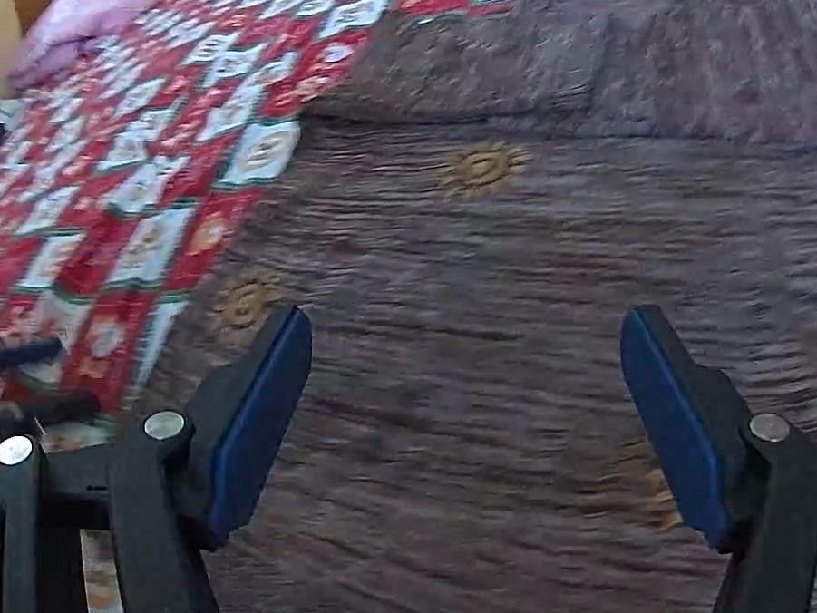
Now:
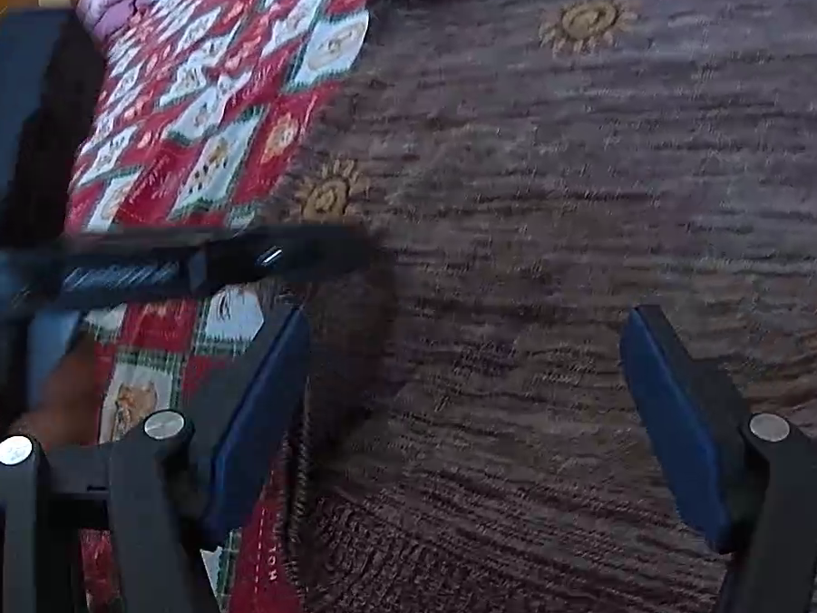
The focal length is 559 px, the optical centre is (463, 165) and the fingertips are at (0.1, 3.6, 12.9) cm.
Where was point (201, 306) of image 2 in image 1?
[131, 377]
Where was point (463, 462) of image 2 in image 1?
[339, 530]
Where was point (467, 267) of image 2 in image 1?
[355, 377]
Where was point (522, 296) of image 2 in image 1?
[396, 406]
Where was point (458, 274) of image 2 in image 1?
[348, 382]
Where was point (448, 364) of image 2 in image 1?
[333, 453]
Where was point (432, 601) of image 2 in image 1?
out of view
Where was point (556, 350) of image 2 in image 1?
[417, 452]
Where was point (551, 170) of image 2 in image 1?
[430, 306]
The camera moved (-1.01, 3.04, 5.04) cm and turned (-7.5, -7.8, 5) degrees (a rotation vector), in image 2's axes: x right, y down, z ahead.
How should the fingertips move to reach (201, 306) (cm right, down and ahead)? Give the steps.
Same point in image 1: (131, 377)
Lens distortion: too large to triangulate
Depth ≈ 28.1 cm
Right of the camera ≈ -14.7 cm
Down from the camera ≈ 7.9 cm
From the fingertips = (right, down, depth) - fingertips = (-14.7, 7.9, 28.1) - (0.1, 3.6, 12.9) = (-14.8, 4.3, 15.2) cm
Would closing now pinch that exact spot? no
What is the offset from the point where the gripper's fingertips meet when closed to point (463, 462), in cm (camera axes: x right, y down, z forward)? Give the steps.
Same point in image 1: (339, 530)
Lens distortion: too large to triangulate
Depth ≈ 16.0 cm
Right of the camera ≈ 0.0 cm
Down from the camera ≈ 9.5 cm
From the fingertips = (right, down, depth) - fingertips = (0.0, 9.5, 16.0) - (0.1, 3.6, 12.9) = (-0.1, 5.9, 3.1) cm
Would closing now pinch that exact spot? no
